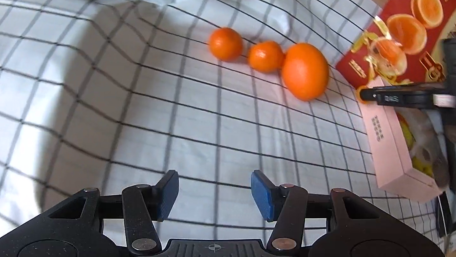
Which do you think is wider in real life, the big orange at pixel (305,70) or the tiny orange fruit at pixel (226,43)?
big orange
To get to the tiny orange fruit at pixel (226,43), what vertical direction in the photo does the pink box at pixel (397,177) need to move in?
up
left or right: which way does the pink box at pixel (397,177) go to reach the big orange at pixel (305,70)?
left
So in this shot, is the big orange at pixel (305,70) right or left of the tiny orange fruit at pixel (226,43)?
right
To place the big orange at pixel (305,70) at the pink box at pixel (397,177), would a person move it down or up in the picture?
down
